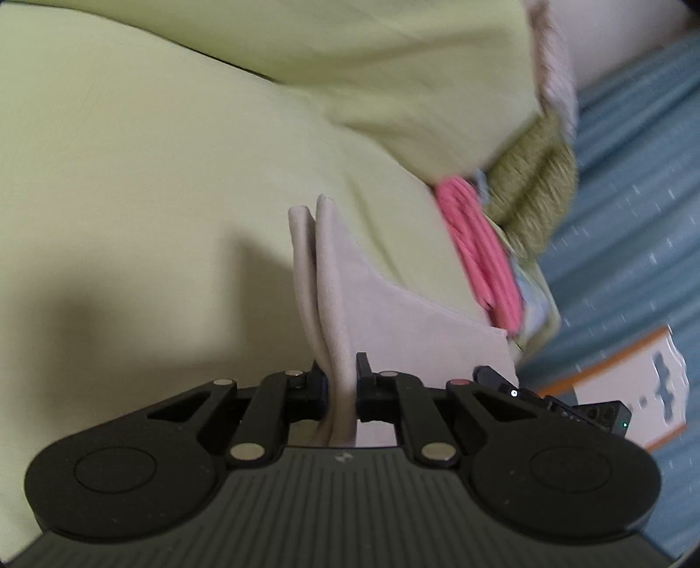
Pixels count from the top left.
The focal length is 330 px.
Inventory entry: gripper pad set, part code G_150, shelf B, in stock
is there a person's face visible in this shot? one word No
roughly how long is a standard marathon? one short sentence A standard marathon is about 42.2 km long.
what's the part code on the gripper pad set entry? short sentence The part code is G_150.
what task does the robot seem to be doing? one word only Folding
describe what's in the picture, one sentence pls A black two-finger gripper holds a pale cloth above a light yellow-green fabric surface, with a bright pink folded cloth, an olive textured item and blue patterned fabric off to the right.
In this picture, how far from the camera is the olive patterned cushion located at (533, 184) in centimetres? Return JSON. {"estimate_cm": 79.2}
